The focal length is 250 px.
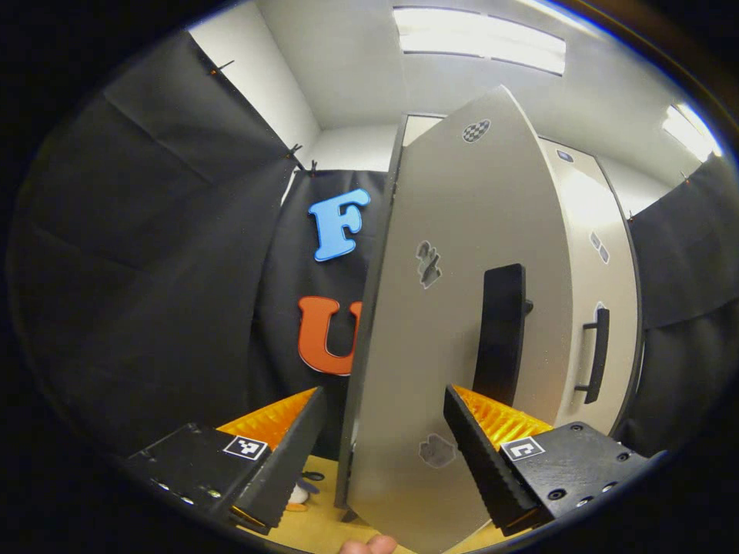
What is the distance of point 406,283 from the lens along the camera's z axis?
29.6 cm

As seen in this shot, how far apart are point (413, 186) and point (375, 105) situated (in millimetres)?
1786

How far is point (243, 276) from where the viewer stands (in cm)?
78.0

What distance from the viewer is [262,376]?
0.781 m

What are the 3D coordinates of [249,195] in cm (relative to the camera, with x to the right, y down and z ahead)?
(-44.1, -33.2, 77.3)

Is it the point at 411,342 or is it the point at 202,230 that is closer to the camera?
the point at 411,342

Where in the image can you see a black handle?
(500, 331)

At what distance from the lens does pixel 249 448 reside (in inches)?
2.48

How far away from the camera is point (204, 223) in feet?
1.970

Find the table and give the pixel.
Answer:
(320, 527)

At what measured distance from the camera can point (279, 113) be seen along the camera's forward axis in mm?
1199

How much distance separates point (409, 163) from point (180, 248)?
620mm

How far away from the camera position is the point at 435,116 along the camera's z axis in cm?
46.1

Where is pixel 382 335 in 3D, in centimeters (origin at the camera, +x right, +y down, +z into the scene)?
(1.6, 8.4, 30.5)

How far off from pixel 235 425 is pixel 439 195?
0.326m

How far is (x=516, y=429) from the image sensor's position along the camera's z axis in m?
0.076

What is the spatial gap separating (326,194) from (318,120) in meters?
1.294

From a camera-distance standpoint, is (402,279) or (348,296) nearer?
(402,279)

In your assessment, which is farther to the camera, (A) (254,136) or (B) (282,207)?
(B) (282,207)
